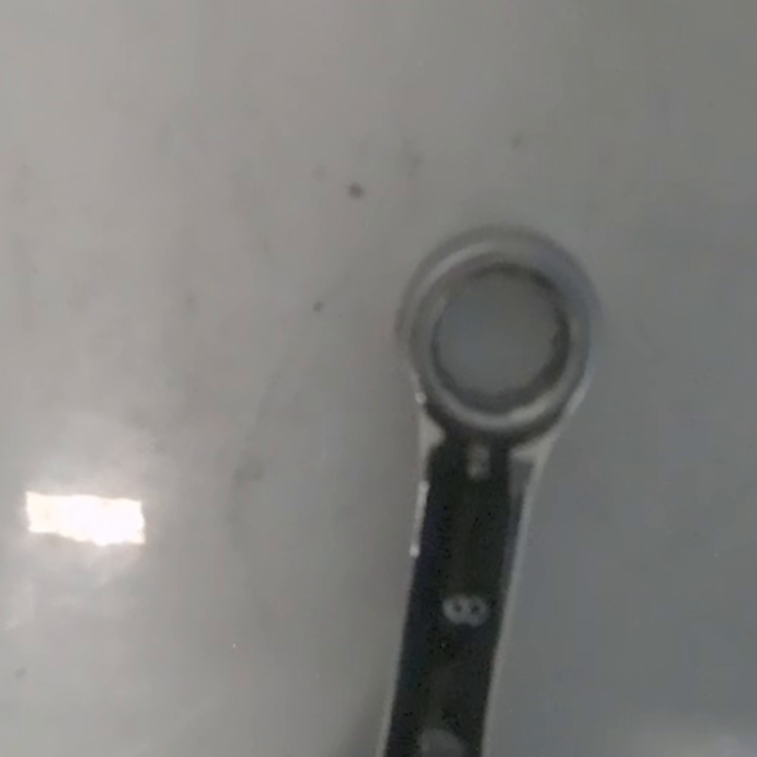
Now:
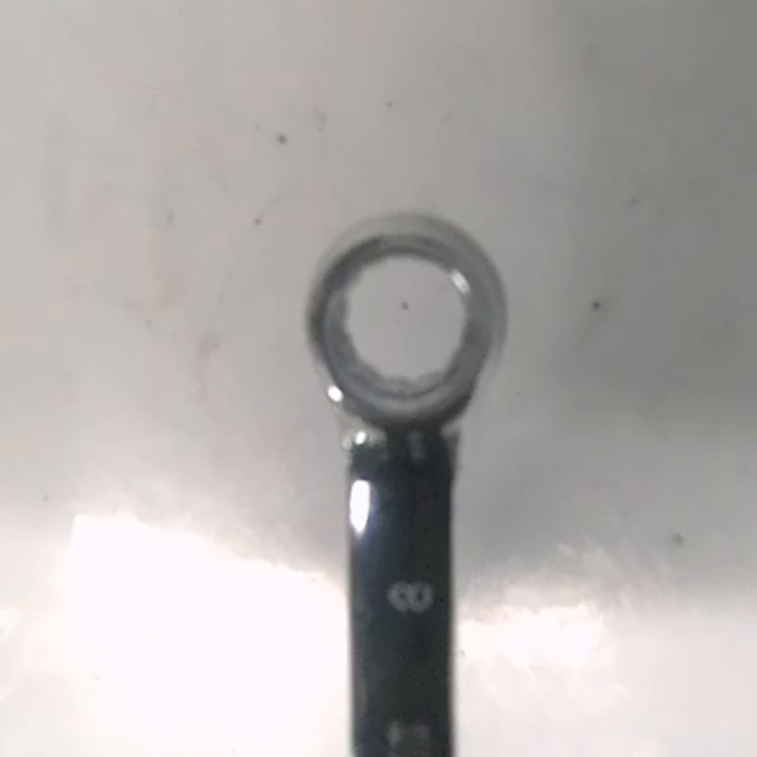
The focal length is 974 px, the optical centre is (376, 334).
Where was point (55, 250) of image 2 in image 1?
[21, 344]
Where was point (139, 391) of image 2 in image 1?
[142, 538]
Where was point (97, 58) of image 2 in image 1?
[77, 70]
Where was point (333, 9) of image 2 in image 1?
out of view
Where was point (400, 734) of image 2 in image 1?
moved
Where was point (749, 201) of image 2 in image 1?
out of view
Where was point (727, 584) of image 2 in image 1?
out of view
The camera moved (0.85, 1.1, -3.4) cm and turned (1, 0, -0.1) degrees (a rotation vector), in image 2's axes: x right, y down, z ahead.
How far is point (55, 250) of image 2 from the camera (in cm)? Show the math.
Match in image 1: (21, 344)
Lens distortion: small
With the camera's turn undone = (21, 344) rotated by (-1, 0, 0.1) degrees = (21, 360)
Disparity in y = 360 - 250 = 110 px
Pixels from centre = 360 - 334 = 26 px
Depth = (focal length × move down - pixels from centre × move ahead) / disparity = (974 × 1.1 - 26 × (-3.4)) / 110 = (1071.4 - (-88.4)) / 110 = 1159.8 / 110 = 10.5 cm
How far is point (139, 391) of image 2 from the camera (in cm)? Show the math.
Match in image 1: (142, 538)
Lens distortion: small, but non-square pixels can throw off triangulation
Depth by eye ≈ 11.5 cm
